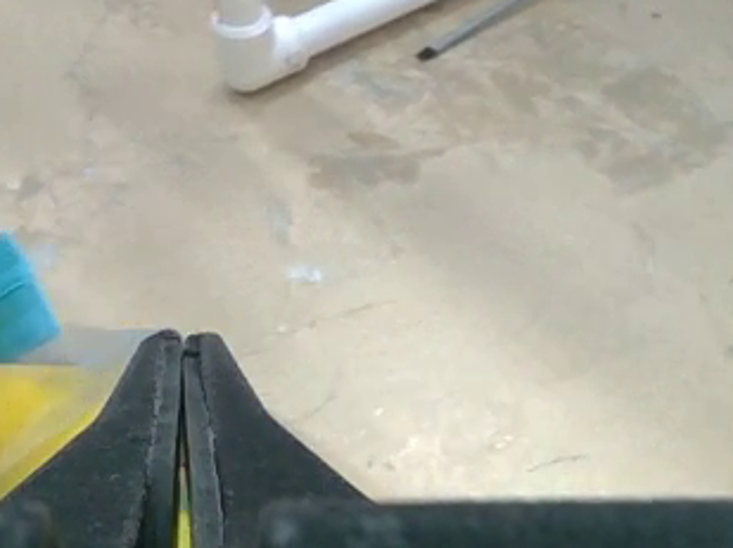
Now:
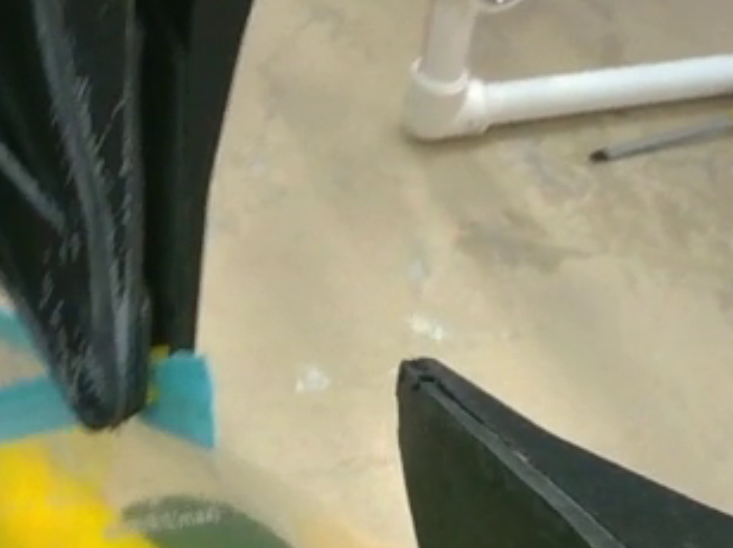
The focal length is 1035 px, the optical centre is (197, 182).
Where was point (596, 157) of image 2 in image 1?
[423, 56]
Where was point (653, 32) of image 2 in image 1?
out of view
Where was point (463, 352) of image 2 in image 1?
[348, 284]
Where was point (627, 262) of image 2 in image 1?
[482, 145]
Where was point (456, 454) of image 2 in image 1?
on the gripper
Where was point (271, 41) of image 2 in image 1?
[72, 46]
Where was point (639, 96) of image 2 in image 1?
out of view
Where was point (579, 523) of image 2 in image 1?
on the gripper
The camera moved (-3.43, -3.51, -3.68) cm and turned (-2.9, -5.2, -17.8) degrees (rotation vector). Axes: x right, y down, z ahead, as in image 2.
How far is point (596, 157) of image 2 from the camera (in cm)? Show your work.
Same point in image 1: (423, 56)
Lens distortion: small
Corrected for the turn = (423, 56) rotated by (2.9, 5.2, 17.8) degrees = (561, 92)
Disparity in y = 92 - 157 = -65 px
Pixels from centre = 92 - 182 = -90 px
Depth = (focal length × move down - pixels from centre × move ahead) / disparity = (1035 × (-3.51) - (-90) × (-3.68)) / (-65) = (-3632.85 - 331.2) / (-65) = -3964.05 / (-65) = 61.0 cm
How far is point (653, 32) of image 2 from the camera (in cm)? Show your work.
Same point in image 1: out of view, so can't triangulate
Estimated depth ≈ 69.6 cm
